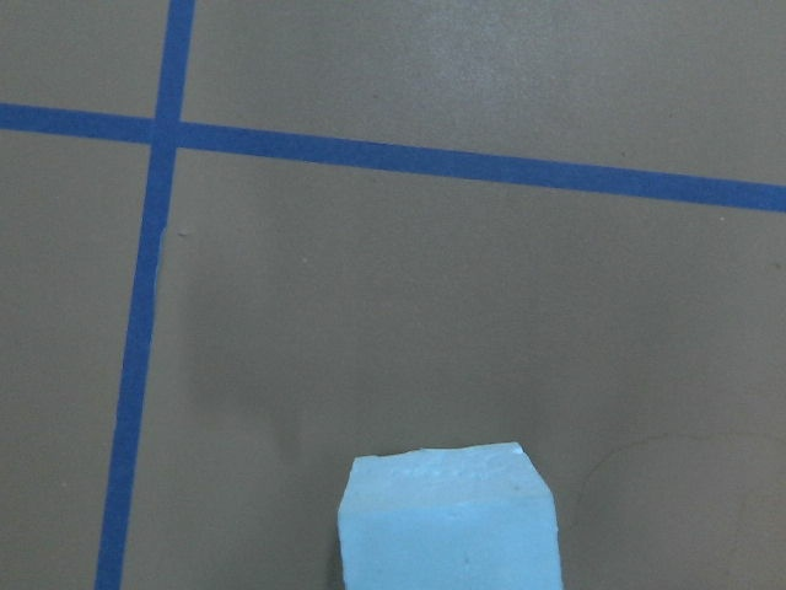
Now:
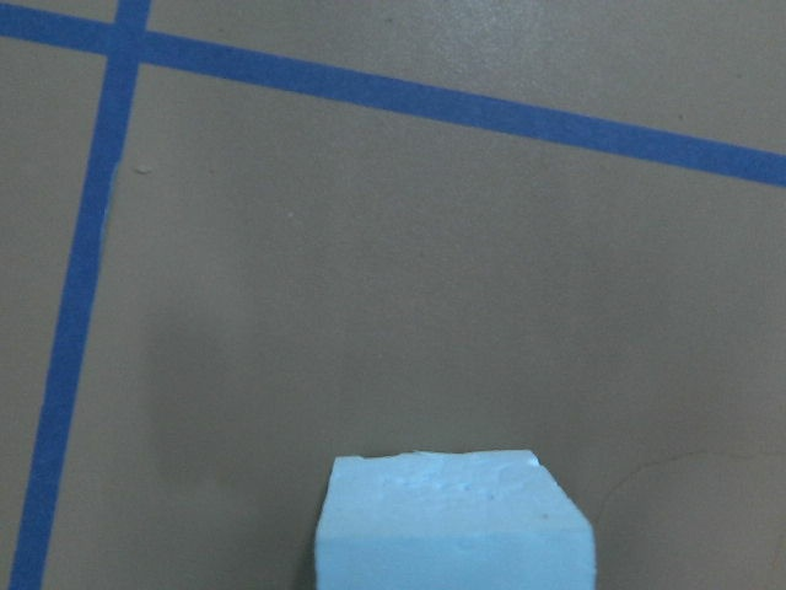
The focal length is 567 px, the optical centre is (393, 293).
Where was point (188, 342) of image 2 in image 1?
[229, 370]
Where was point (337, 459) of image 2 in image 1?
[356, 458]
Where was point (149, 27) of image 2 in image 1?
[182, 119]
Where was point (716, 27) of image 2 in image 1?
[647, 77]
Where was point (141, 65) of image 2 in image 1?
[178, 150]
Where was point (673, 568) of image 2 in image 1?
[650, 537]
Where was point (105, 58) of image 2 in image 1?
[148, 146]
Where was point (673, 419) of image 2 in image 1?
[639, 409]
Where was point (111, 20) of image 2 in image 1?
[152, 116]
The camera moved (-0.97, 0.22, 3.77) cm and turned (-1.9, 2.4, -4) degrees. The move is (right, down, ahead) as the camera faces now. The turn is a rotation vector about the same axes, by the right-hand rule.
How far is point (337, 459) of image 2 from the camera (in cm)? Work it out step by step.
In image 1: (356, 458)
Lens distortion: small
Corrected for the turn = (356, 458) rotated by (1.9, -2.4, 4) degrees = (322, 435)
Shift in y = 435 - 459 = -24 px
Pixels from centre = 435 - 293 = 142 px
Depth = (focal length * move down - pixels from centre * move ahead) / shift = (567 * 0.22 - 142 * 3.77) / (-24) = (124.74 - 535.34) / (-24) = -410.6 / (-24) = 17.1 cm
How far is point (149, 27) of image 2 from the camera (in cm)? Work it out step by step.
In image 1: (182, 119)
Lens distortion: small
Corrected for the turn = (182, 119) rotated by (1.9, -2.4, 4) degrees = (166, 80)
Shift in y = 80 - 27 = 53 px
Pixels from centre = 80 - 293 = -213 px
Depth = (focal length * move down - pixels from centre * move ahead) / shift = (567 * 0.22 - (-213) * 3.77) / 53 = (124.74 - (-803.01)) / 53 = 927.75 / 53 = 17.5 cm
